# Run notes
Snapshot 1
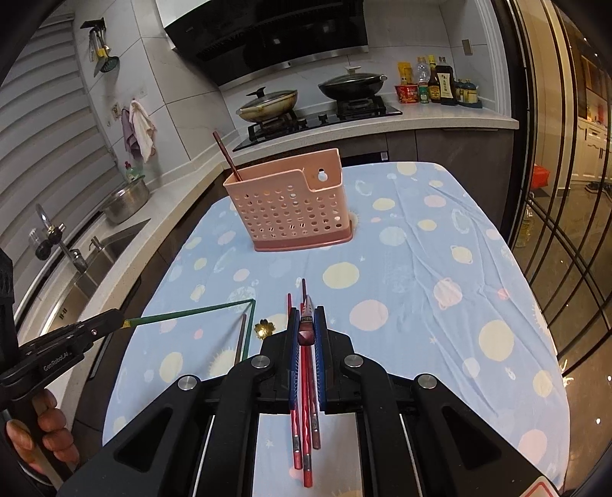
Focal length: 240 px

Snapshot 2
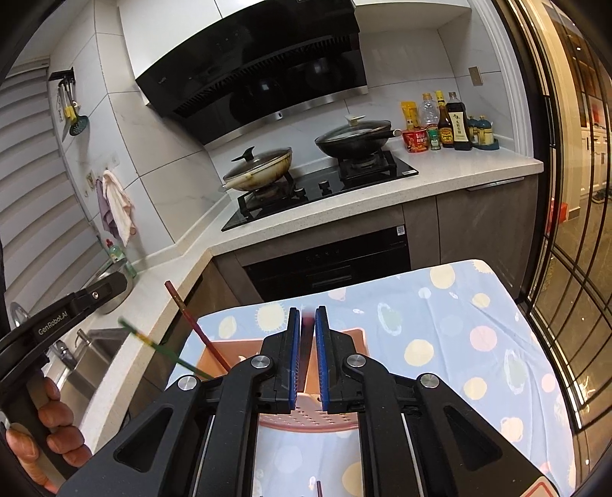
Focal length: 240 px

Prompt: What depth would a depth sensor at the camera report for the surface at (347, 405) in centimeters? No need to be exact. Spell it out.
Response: Six centimetres

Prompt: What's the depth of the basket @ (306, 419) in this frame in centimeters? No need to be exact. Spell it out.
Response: Twenty-three centimetres

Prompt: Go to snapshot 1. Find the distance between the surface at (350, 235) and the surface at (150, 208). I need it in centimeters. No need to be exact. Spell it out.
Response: Seventy-nine centimetres

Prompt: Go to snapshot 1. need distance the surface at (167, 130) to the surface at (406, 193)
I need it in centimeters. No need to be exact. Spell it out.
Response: Ninety-nine centimetres

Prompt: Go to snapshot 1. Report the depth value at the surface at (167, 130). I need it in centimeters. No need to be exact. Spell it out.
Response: Eighty centimetres

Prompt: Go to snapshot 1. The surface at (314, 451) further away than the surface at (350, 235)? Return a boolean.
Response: False

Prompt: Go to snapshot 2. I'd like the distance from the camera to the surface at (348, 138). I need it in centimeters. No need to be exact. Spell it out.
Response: Seventy-seven centimetres

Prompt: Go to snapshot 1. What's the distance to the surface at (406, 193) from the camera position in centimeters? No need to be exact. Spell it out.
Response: Forty-six centimetres

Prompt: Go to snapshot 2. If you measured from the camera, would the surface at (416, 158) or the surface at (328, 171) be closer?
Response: The surface at (416, 158)

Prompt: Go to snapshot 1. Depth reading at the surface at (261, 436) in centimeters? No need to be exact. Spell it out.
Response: Twenty centimetres

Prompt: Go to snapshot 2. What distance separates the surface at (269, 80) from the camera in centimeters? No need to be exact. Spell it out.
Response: Eighty-two centimetres

